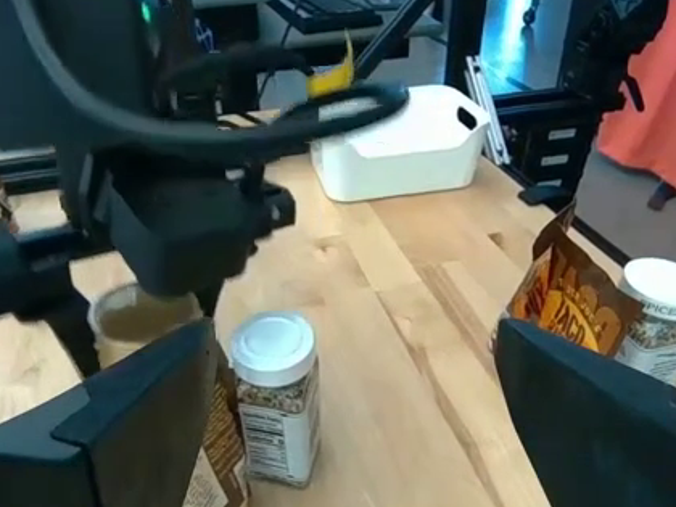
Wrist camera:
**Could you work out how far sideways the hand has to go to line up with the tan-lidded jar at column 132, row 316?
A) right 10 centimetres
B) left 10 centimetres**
B

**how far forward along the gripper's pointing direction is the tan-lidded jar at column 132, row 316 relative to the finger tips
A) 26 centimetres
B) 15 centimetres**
B

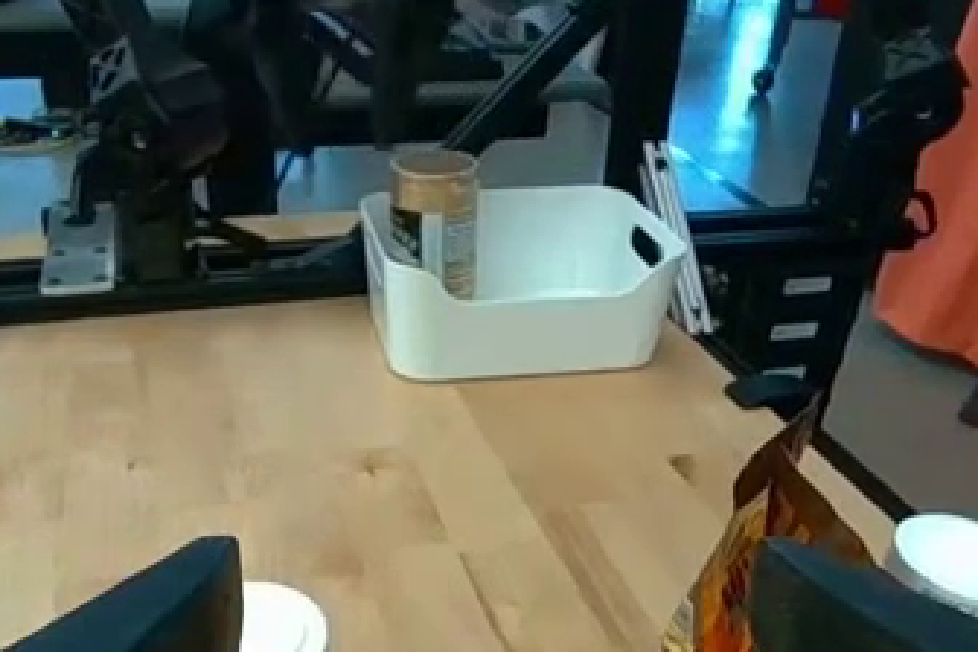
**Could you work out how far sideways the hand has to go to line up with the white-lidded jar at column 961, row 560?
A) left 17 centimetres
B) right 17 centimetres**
B

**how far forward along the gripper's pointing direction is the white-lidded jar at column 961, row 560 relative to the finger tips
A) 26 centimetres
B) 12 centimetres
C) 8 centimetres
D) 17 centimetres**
D

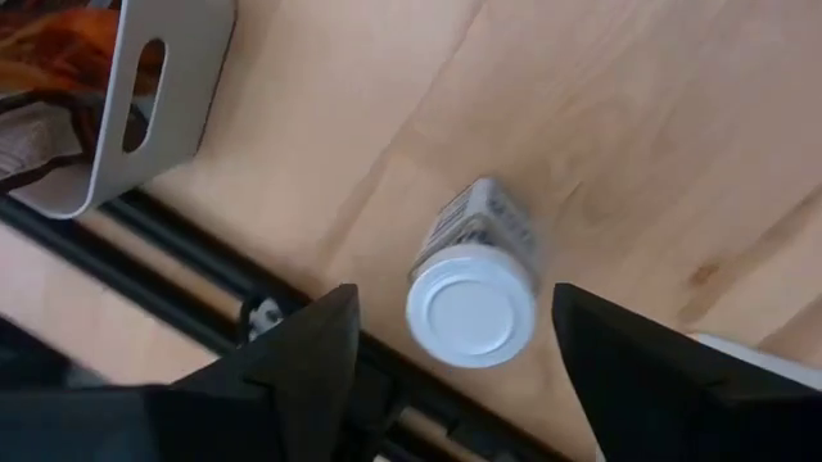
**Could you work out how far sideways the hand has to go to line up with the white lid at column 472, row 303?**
Right 1 centimetre.

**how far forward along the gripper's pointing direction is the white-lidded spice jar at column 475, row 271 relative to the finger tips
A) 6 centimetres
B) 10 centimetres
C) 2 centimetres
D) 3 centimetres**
D

